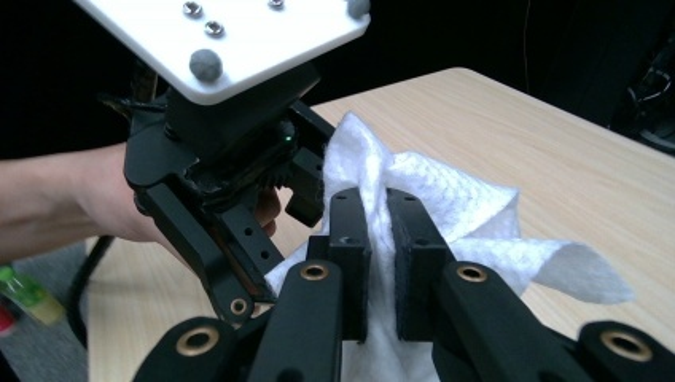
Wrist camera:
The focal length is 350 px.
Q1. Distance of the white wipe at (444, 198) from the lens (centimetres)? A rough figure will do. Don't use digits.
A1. Ten centimetres

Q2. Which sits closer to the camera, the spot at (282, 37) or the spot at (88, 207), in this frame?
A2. The spot at (282, 37)

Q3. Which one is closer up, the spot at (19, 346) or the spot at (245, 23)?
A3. The spot at (245, 23)

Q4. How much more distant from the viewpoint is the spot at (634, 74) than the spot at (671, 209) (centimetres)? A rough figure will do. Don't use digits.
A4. Ninety-three centimetres

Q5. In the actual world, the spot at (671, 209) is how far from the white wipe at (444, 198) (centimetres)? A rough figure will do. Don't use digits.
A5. Thirty-eight centimetres

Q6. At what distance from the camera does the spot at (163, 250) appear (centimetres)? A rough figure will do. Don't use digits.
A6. Thirty-one centimetres

